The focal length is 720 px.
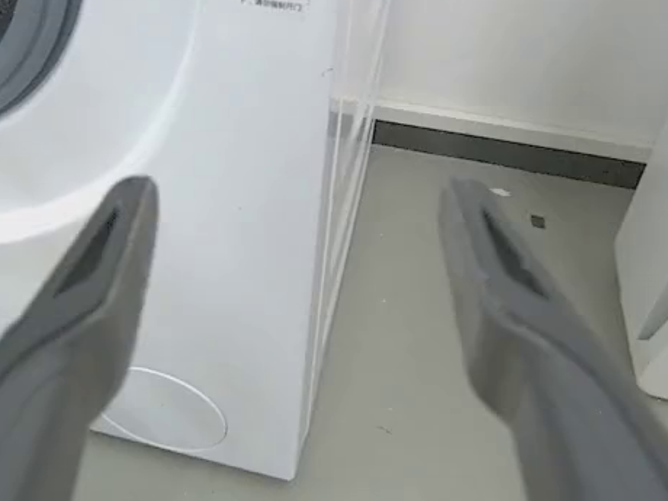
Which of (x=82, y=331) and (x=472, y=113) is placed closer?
(x=82, y=331)

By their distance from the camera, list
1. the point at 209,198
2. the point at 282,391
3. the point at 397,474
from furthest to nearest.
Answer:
1. the point at 397,474
2. the point at 282,391
3. the point at 209,198

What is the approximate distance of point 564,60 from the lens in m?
0.840

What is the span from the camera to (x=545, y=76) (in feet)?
2.819

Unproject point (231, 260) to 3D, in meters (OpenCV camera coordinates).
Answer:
(-0.062, 0.006, 0.433)

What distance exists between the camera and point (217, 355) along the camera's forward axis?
1.650ft

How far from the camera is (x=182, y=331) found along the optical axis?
0.493m

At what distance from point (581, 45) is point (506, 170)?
193 mm

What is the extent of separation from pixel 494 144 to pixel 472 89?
0.086m

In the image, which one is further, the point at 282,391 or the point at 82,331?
the point at 282,391

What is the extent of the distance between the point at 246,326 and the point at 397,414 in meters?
0.267

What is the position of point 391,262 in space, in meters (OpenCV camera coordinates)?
(0.065, 0.011, 0.831)

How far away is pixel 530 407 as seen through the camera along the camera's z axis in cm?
8.4

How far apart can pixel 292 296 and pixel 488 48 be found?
52.9cm

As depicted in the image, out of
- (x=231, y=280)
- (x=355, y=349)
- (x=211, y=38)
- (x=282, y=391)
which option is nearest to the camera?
(x=211, y=38)

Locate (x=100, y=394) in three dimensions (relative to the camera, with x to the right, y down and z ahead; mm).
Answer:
(-28, 17, 86)

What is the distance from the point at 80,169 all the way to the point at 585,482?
16.02 inches

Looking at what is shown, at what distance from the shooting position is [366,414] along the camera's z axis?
2.266ft

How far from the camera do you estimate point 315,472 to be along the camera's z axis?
0.647 meters

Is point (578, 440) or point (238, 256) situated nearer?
point (578, 440)

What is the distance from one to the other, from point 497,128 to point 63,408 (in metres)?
0.895

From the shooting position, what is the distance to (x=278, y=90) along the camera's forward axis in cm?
34.3

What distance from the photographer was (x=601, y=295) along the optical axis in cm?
80.6
